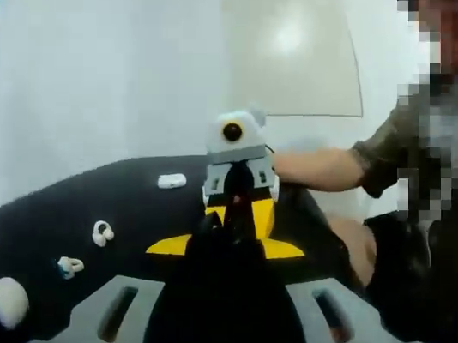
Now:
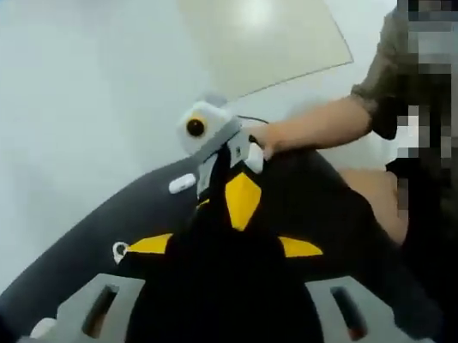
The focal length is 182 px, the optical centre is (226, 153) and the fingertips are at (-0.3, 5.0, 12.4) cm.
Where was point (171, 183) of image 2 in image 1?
[161, 178]
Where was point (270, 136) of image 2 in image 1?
[276, 166]
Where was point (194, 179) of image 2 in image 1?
[185, 180]
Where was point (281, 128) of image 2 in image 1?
[286, 160]
